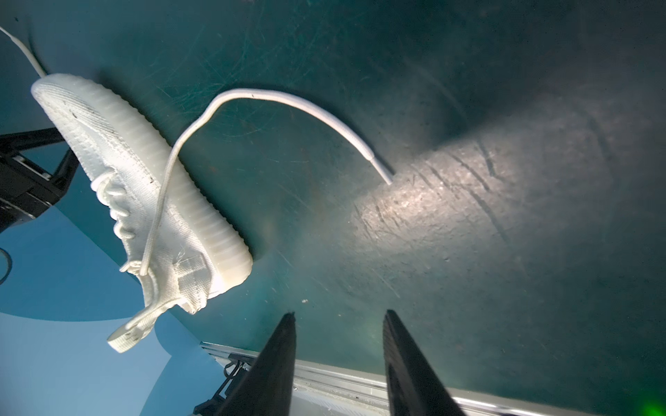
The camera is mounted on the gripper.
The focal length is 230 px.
the shoe at x=199, y=256 depth along approach from the jaw tips = 11.0 cm
the shoe at x=199, y=256 side relative to gripper (left/right) = Left
